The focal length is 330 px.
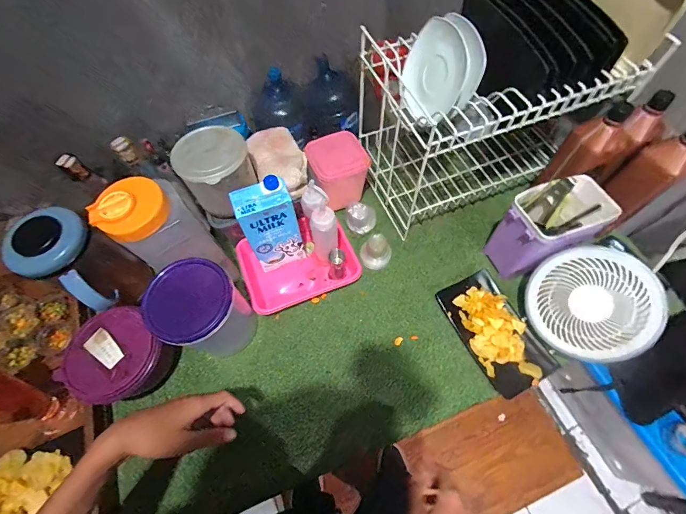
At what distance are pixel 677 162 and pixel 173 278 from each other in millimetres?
838

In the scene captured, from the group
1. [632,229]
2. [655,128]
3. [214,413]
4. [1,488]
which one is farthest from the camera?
[632,229]

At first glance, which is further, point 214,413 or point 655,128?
point 655,128

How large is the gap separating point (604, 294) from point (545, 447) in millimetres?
925

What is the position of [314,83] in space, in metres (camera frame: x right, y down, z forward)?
(-0.148, -0.889, 1.720)

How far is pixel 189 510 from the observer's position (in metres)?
0.520

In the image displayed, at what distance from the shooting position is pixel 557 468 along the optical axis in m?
1.143

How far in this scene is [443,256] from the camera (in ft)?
2.347

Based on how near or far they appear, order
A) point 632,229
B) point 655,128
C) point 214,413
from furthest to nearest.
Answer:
point 632,229, point 655,128, point 214,413

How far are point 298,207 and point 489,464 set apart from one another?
114.8 cm

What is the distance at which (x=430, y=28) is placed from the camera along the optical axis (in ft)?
1.748

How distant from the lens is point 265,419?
0.572m

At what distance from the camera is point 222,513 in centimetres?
52.2

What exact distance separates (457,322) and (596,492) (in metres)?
1.323

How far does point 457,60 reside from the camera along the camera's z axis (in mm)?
504

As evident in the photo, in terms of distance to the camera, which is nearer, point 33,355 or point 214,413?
point 214,413

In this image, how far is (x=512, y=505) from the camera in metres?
1.127

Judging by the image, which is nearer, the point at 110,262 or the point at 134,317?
the point at 134,317

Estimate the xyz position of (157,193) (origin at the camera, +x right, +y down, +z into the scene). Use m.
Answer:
(-0.256, -0.087, 0.463)

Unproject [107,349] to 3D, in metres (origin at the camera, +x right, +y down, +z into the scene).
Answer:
(-0.375, 0.148, 0.535)

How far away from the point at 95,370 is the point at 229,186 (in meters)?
0.361

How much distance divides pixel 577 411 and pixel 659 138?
1326 mm

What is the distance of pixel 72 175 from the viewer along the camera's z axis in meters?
0.515
